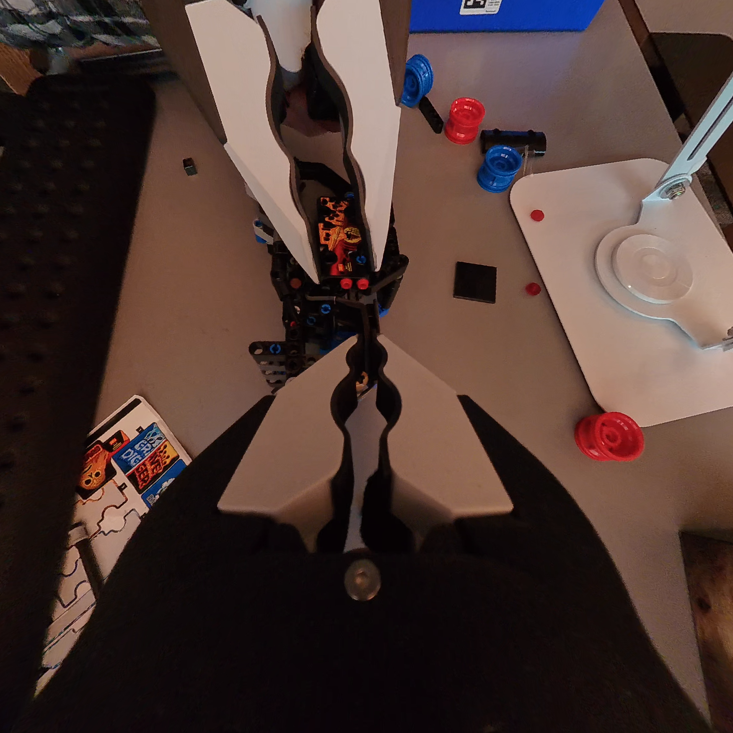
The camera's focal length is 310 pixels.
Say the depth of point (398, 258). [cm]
16.5 centimetres.
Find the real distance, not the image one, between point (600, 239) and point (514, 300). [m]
0.097 metres.
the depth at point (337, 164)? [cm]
27.6 centimetres.
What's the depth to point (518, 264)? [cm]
25.3 centimetres.
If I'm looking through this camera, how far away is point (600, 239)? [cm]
25.8 centimetres.
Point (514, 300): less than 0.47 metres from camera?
Yep.
